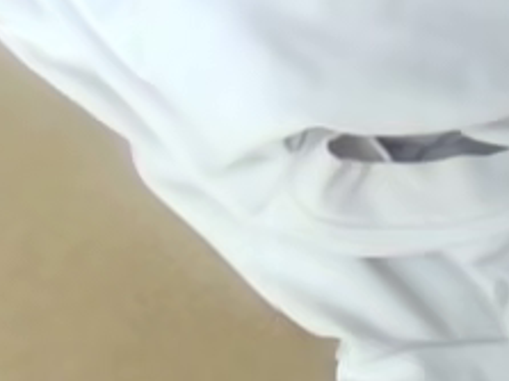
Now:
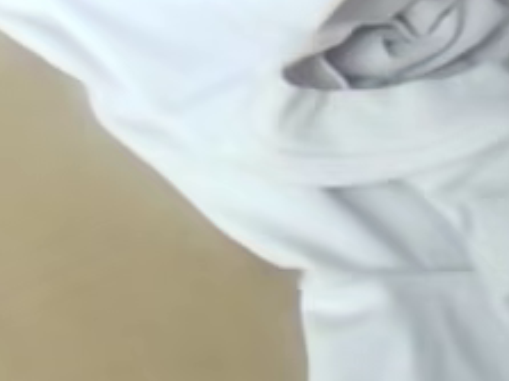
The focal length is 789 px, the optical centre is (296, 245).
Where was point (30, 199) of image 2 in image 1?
[73, 258]
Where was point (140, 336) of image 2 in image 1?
out of view
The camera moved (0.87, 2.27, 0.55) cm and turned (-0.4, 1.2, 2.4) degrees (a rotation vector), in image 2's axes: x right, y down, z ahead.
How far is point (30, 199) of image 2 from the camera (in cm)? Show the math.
In image 1: (73, 258)
Lens distortion: too large to triangulate
Estimated depth ≈ 27.1 cm
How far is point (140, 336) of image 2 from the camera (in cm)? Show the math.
In image 1: out of view, so can't triangulate
Estimated depth ≈ 25.5 cm
